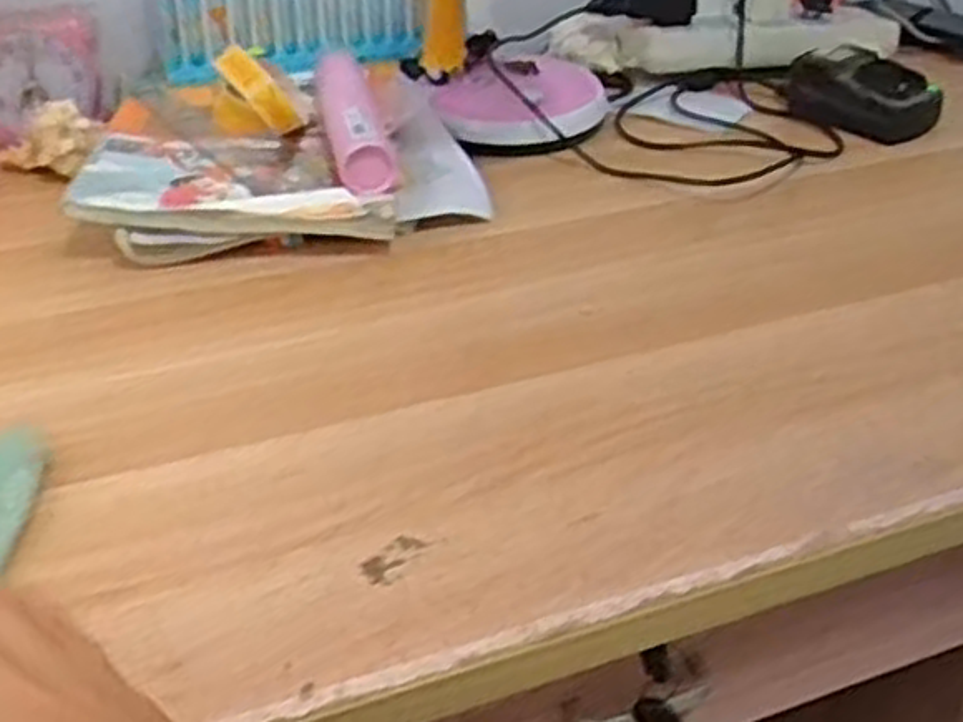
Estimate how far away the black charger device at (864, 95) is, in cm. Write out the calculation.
Edges: (788, 70), (940, 116)
True size ≈ 12.0 cm
Apparent size = √((940 - 788)² + (116 - 70)²) = 159 px
Focal length ≈ 1160 px
Depth = focal length · true size / apparent size = 1160 · 12.0 / 159 = 87.5 cm
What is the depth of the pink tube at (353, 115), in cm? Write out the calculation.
Edges: (334, 51), (376, 195)
True size ≈ 9.7 cm
Apparent size = √((376 - 334)² + (195 - 51)²) = 150 px
Depth = focal length · true size / apparent size = 1160 · 9.7 / 150 = 75.0 cm
